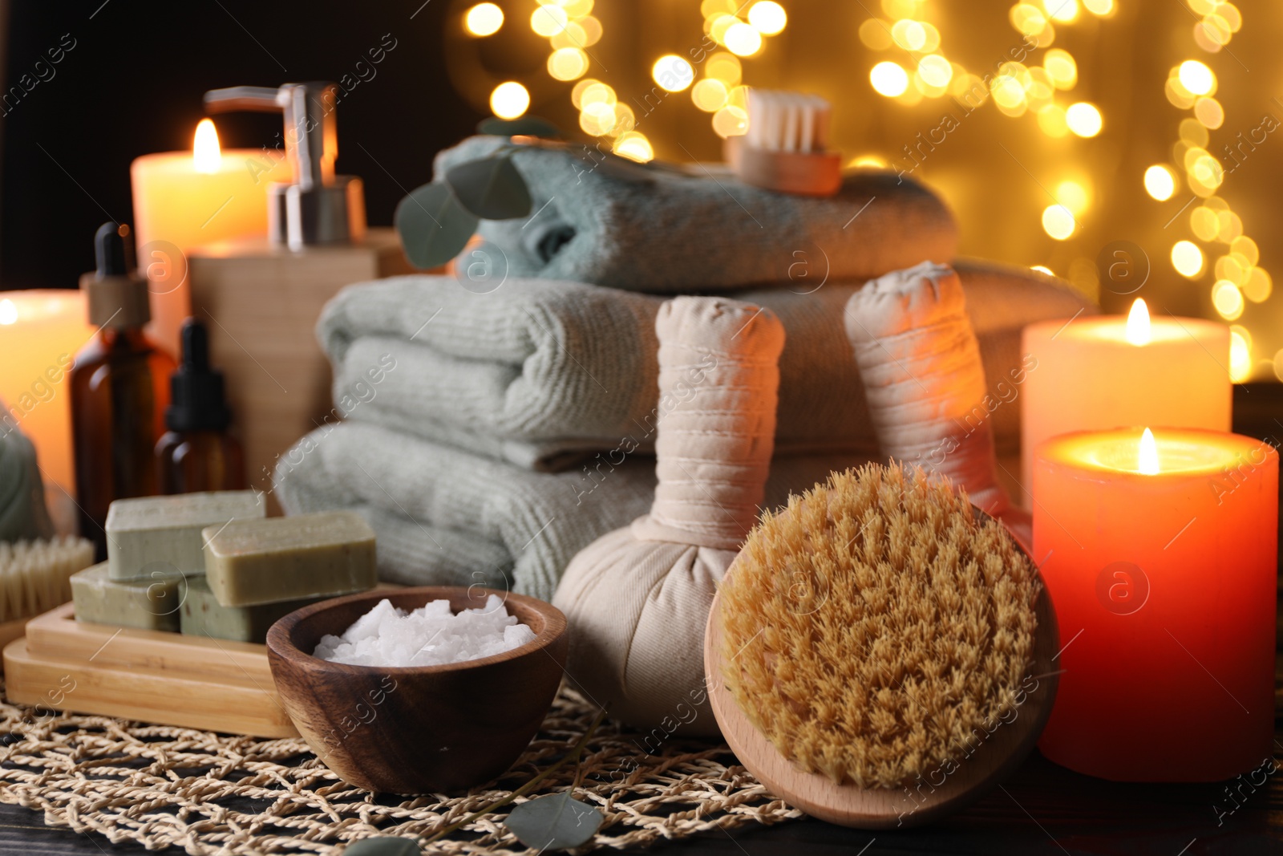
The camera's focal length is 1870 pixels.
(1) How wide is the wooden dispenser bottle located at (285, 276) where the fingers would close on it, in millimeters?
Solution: Approximately 86 millimeters.
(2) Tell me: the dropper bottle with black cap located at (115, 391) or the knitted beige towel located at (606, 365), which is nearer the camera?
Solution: Going with the knitted beige towel.
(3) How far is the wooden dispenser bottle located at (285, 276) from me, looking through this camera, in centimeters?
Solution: 73.1 centimeters from the camera.
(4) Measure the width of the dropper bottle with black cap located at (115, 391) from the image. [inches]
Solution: My estimate is 1.5 inches.
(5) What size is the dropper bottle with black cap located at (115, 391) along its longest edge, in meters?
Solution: around 0.127 meters
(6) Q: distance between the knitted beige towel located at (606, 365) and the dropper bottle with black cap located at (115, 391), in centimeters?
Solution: Estimated: 22.4 centimeters.
